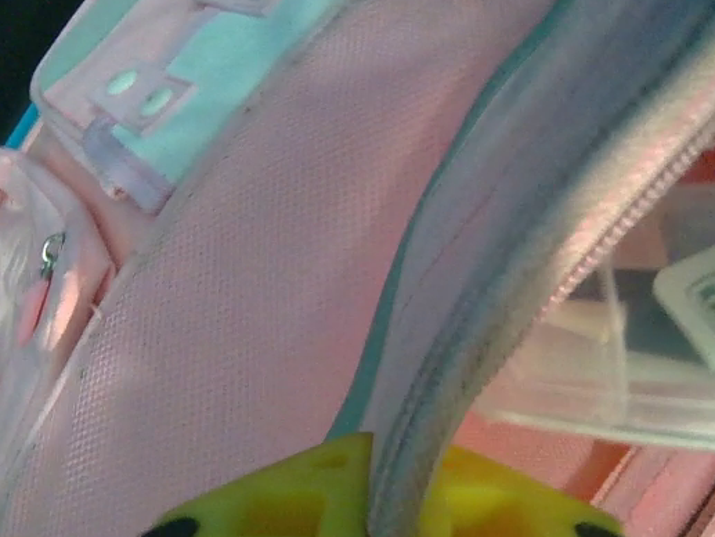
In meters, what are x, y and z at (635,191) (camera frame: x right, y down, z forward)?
(0.032, -0.009, 0.060)

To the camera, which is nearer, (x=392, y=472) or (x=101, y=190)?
(x=392, y=472)

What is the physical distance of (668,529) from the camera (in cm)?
11.8

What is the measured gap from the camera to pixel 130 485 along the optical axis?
146 mm

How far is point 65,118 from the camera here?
21.9cm

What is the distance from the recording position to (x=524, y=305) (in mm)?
62

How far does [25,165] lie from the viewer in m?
0.235

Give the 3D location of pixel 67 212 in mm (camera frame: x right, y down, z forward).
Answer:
(-107, -21, 201)

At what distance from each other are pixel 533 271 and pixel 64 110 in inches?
8.81

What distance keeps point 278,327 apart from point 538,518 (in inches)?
3.66

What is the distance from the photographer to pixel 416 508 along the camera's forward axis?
0.064m

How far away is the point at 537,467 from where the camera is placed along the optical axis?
0.420 feet

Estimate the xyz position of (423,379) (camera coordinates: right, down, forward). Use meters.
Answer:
(0.008, 0.014, 0.066)

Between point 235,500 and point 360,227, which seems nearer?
point 235,500

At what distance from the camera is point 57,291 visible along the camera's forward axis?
0.185 metres

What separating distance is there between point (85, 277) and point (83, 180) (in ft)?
0.166

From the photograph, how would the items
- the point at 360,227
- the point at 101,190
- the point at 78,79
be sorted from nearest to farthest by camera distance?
the point at 360,227 < the point at 101,190 < the point at 78,79

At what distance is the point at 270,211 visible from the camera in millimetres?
150

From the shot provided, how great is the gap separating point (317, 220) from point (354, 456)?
7.8 centimetres

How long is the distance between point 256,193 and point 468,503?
106 mm

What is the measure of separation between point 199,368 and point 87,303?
62mm

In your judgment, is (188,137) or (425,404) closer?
(425,404)

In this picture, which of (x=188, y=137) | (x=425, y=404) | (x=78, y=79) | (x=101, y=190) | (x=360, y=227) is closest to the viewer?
(x=425, y=404)
